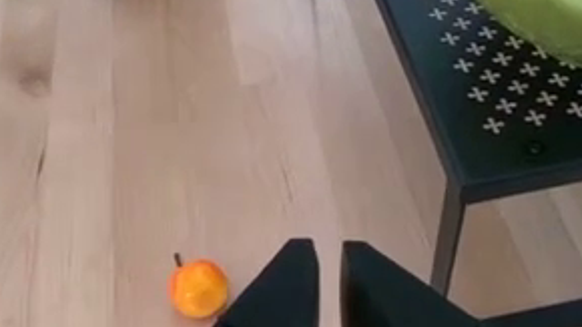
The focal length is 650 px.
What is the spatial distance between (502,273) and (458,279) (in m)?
0.025

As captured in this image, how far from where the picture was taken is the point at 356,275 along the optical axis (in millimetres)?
92

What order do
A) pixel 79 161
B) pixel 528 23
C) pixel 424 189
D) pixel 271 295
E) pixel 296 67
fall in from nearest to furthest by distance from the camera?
1. pixel 271 295
2. pixel 528 23
3. pixel 424 189
4. pixel 79 161
5. pixel 296 67

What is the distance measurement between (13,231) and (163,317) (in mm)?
122

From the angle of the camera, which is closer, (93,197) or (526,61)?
(526,61)

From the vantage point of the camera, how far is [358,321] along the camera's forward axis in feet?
0.300

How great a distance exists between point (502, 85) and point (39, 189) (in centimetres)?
31.2

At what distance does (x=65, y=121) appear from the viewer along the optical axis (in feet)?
1.532

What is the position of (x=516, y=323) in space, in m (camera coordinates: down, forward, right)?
(0.085, 0.351, 0.120)

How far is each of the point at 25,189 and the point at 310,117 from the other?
19.9 cm

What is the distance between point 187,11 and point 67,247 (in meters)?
0.227

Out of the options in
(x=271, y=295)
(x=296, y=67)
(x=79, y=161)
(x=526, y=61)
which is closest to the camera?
(x=271, y=295)

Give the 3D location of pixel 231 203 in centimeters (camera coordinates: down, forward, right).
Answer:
(2.5, 41.4, -3.8)

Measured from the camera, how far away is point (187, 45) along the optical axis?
1.662ft

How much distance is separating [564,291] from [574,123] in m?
0.157

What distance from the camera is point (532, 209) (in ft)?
1.296

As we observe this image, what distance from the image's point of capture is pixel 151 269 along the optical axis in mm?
389

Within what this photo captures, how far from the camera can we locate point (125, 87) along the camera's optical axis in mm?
484

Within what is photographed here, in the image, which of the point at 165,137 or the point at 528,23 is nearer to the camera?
the point at 528,23

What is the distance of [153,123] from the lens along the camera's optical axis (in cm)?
45.9

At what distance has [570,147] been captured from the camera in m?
0.232

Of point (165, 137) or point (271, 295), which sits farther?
point (165, 137)

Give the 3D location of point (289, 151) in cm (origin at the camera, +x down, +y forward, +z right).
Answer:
(-0.8, 43.5, -0.1)
